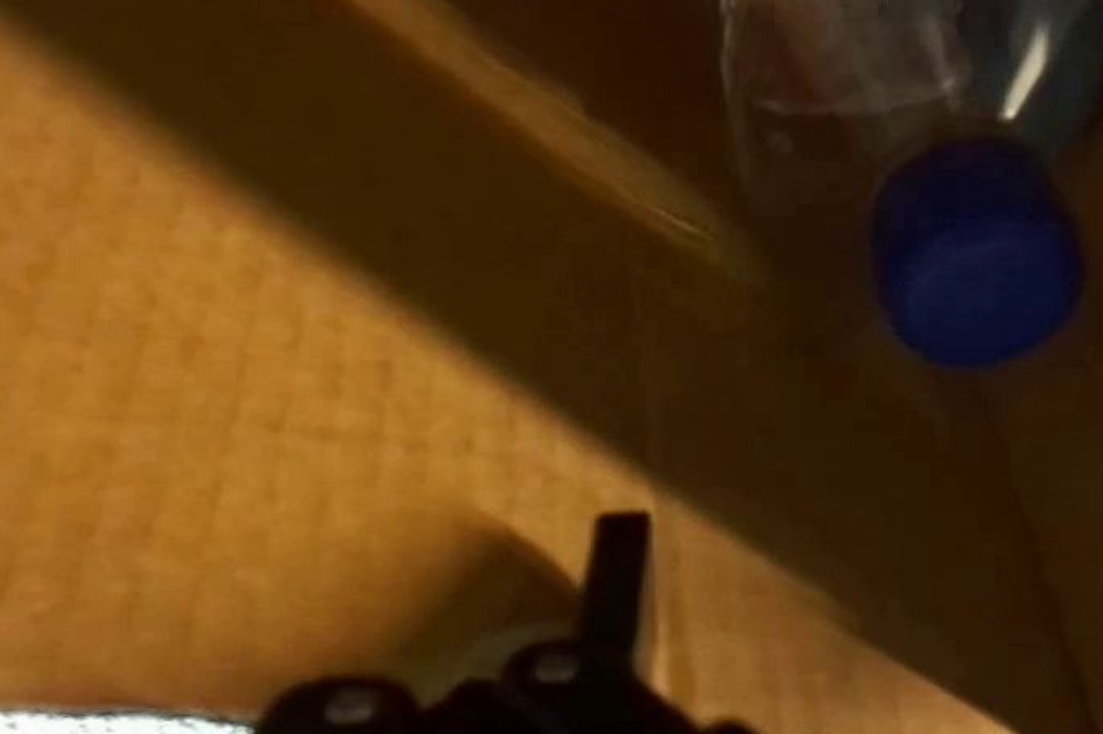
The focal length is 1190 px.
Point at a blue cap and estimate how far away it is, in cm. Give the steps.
Location: (977, 249)
Endpoints: (931, 149), (1014, 356)
Size in pixels = sqrt((1014 - 931)^2 + (356 - 149)^2) = 223 px
Real size: about 3.6 cm
Depth = focal length * real size / size in pixels = 1190 * 3.6 / 223 = 19.2 cm
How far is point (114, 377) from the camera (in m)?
0.13
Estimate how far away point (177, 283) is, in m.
0.14
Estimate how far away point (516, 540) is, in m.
0.14
